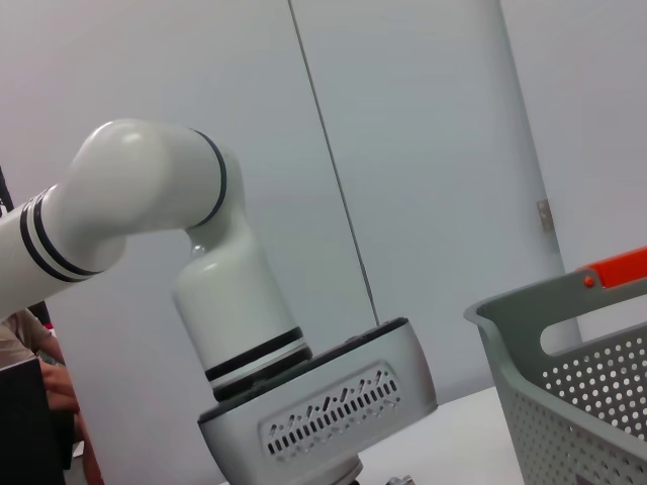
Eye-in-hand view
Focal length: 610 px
Tell me how far into the scene the surface at column 543, row 354 sits, measured from the camera. Roughly is fine. approximately 51 centimeters
Checking: how far is the surface at column 291, row 183 from my camera right now? Roughly is fine. approximately 79 centimeters
What is the depth value of the surface at column 371, row 56? Roughly is fine. approximately 78 centimeters
Compute the depth of the surface at column 371, row 245 in camera coordinates. Roughly is fine. approximately 82 centimeters
